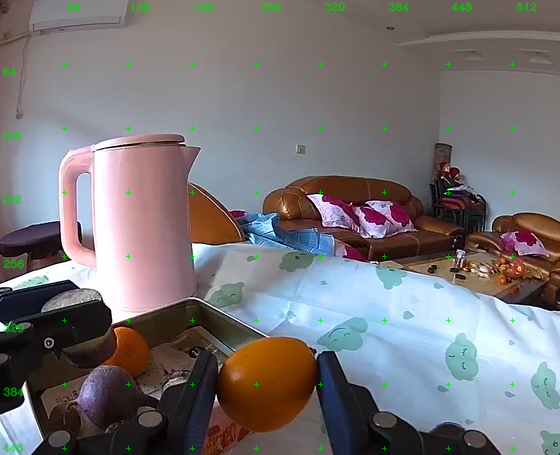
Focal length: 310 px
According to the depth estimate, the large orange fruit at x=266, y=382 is 0.3ft from the camera.
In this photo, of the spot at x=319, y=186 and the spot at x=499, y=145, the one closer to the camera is the spot at x=319, y=186.
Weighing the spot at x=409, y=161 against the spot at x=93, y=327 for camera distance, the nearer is the spot at x=93, y=327.
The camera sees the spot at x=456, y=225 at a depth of 10.8ft.
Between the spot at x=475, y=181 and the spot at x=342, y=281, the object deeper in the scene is the spot at x=475, y=181.
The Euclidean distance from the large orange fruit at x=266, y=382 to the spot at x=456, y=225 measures 12.5ft.
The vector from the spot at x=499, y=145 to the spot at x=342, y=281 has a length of 14.1ft.
